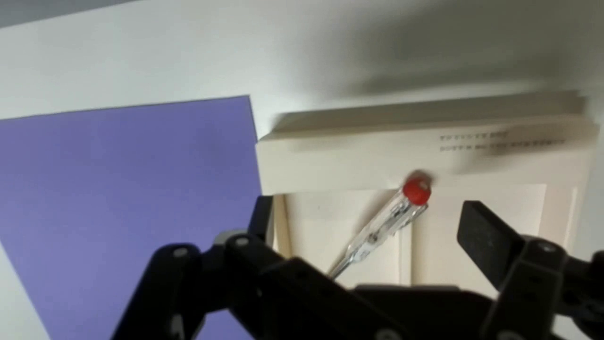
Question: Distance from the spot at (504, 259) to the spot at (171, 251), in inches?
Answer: 5in

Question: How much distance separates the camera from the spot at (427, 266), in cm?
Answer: 26cm

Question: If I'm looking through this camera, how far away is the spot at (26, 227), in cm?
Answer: 30cm

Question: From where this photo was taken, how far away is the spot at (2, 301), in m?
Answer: 0.35m

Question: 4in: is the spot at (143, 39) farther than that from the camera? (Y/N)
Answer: Y

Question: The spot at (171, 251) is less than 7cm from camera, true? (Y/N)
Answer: N

